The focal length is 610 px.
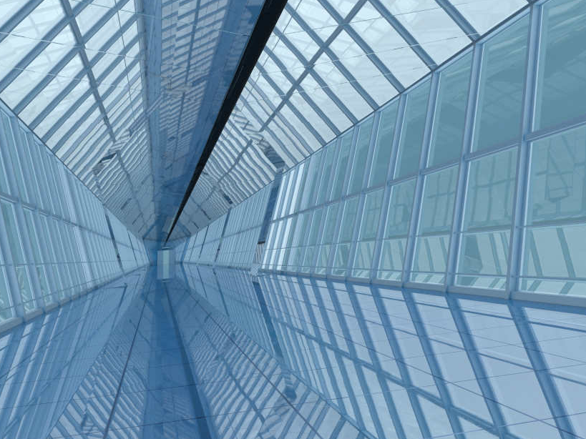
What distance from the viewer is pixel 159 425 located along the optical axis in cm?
377

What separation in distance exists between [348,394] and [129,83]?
325 inches

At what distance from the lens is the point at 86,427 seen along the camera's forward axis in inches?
152

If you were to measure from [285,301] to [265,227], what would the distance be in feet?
47.8

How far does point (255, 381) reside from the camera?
4722 mm

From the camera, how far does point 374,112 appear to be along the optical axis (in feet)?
56.5

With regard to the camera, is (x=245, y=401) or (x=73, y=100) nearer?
(x=245, y=401)

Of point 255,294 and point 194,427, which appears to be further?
point 255,294

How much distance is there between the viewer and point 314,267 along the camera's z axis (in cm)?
2067

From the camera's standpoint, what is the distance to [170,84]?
10539mm

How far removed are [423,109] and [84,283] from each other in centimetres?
2322

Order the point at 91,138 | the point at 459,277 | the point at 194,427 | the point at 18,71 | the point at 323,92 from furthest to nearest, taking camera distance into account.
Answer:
the point at 459,277 → the point at 91,138 → the point at 323,92 → the point at 18,71 → the point at 194,427

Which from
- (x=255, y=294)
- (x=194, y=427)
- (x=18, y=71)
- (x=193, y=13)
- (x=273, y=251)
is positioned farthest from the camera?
(x=273, y=251)

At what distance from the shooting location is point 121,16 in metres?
7.58

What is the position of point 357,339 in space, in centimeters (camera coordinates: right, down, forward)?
(62, 109, 631)

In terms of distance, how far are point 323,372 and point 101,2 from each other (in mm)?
5108

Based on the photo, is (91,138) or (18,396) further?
(91,138)

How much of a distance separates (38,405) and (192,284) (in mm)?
16611

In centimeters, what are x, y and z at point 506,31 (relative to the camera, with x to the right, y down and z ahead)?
(1590, -1347, 4255)

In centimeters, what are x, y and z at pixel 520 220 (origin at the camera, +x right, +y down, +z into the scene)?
(330, 2, 902)

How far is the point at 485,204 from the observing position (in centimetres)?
3628

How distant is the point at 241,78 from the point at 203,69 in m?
0.94

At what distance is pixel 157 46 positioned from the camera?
8.59 m
